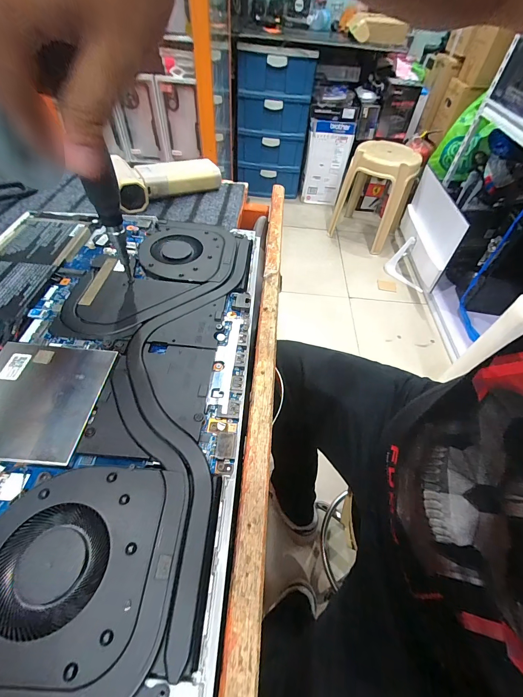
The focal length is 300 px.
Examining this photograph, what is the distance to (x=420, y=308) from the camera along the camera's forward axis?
1.459 metres

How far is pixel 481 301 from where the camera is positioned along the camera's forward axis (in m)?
1.333

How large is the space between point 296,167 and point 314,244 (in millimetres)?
637

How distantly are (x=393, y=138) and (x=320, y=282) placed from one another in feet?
3.388

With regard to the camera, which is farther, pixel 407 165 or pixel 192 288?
pixel 407 165

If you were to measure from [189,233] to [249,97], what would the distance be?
6.143 ft

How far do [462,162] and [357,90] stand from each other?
77.1 cm

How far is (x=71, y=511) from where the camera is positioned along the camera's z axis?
0.148 m

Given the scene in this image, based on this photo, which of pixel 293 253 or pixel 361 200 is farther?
pixel 361 200

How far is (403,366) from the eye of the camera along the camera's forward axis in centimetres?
126.9

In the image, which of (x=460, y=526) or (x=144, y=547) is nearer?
(x=144, y=547)

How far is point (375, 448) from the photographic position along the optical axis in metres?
0.400

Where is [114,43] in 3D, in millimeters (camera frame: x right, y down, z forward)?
(-65, -135, 132)

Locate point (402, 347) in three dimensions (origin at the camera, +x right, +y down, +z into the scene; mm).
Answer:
(617, -7, 1315)

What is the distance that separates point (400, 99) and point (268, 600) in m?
2.341

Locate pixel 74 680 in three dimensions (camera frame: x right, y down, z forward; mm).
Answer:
(-71, 125, 113)

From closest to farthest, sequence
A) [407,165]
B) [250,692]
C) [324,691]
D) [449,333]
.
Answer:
[250,692] < [324,691] < [449,333] < [407,165]

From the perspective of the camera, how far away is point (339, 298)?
149.2cm

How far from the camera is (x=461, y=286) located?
5.007 ft

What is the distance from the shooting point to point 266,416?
8.54 inches

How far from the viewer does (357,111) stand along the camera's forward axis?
1726 mm

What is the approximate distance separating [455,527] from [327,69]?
2323 millimetres

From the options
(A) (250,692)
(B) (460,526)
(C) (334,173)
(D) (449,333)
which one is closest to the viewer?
(A) (250,692)
